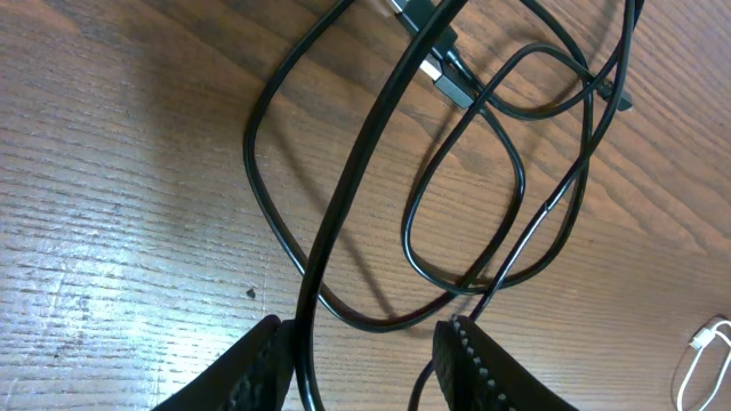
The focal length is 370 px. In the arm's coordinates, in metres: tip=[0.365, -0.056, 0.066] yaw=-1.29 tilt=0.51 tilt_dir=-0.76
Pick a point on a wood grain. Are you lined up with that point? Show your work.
Wood grain: at (141, 247)
Spot straight below the gripper: (291, 251)
Error right in the image ≈ -0.056 m
Error up in the image ≈ 0.008 m
Image right, in the arm's axes = (cos(yaw), sin(yaw)) = (cos(-1.29), sin(-1.29)) = (0.277, -0.961)
Image up, in the arm's axes = (-sin(yaw), cos(yaw)) = (0.961, 0.277)
Move = error right × image right + error up × image up = -0.056 × (0.277, -0.961) + 0.008 × (0.961, 0.277) = (-0.008, 0.056) m
Target = tip + move = (0.365, -0.056) + (-0.008, 0.056) = (0.357, 0.000) m
Distance to move = √((-0.008)² + 0.056²) = 0.057 m
Lined up (within 0.02 m)? 0.057 ≥ 0.02, so no
